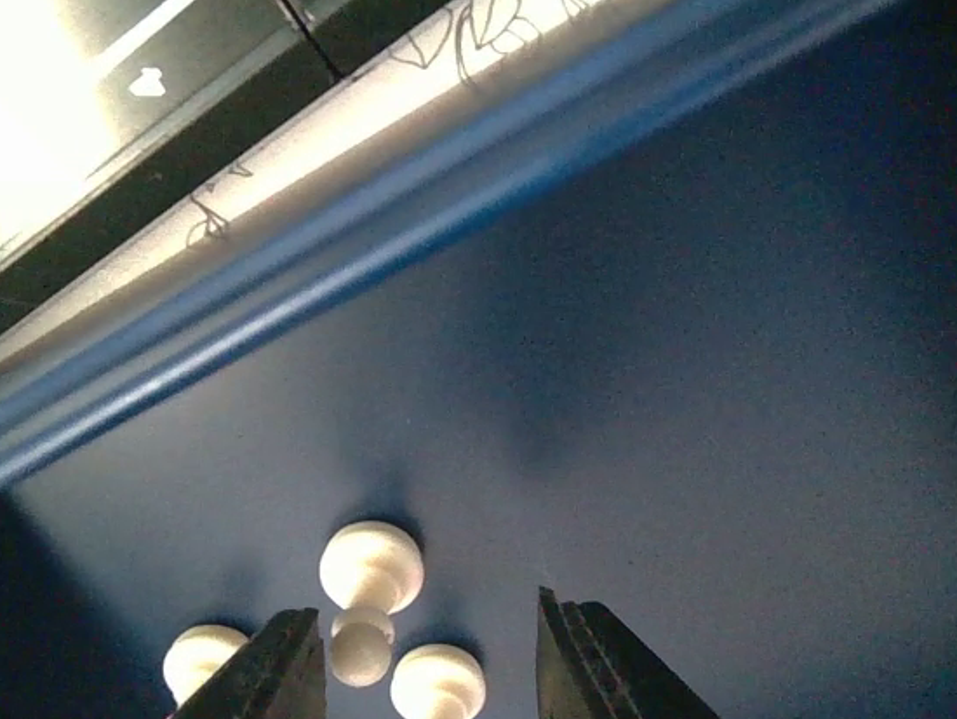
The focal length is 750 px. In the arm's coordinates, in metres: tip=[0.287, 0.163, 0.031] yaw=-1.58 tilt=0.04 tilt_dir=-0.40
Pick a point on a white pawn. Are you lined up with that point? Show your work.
White pawn: pixel (373, 571)
Where the gripper would land: (443, 541)
Error right in the image: about -0.011 m
Error up in the image: about -0.001 m
Image right, in the arm's axes = (cos(yaw), sin(yaw)) = (cos(-1.58), sin(-1.58)) = (-0.009, -1.000)
Image up, in the arm's axes = (-sin(yaw), cos(yaw)) = (1.000, -0.009)
Move = error right * image right + error up * image up = -0.011 * (-0.009, -1.000) + (-0.001) * (1.000, -0.009) = (-0.001, 0.011) m
New position = tip + move = (0.287, 0.163) + (-0.001, 0.011) = (0.286, 0.174) m
Distance to move = sqrt((-0.001)^2 + 0.011^2) = 0.011 m
Lined up (within 0.02 m)? 0.011 < 0.02, so yes
